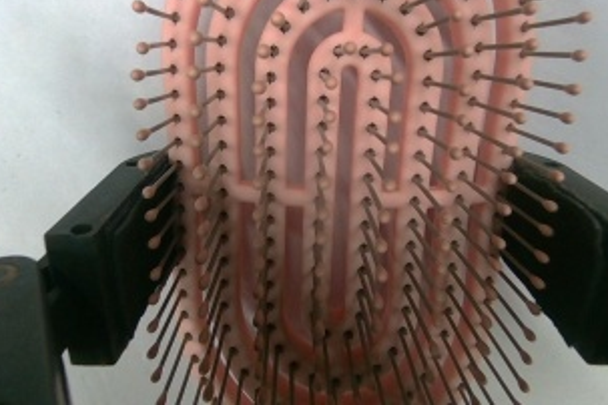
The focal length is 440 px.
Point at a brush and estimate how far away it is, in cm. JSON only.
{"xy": [338, 81], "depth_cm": 7.4}
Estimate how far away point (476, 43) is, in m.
0.073
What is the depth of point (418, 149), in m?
0.077
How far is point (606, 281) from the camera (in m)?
0.063
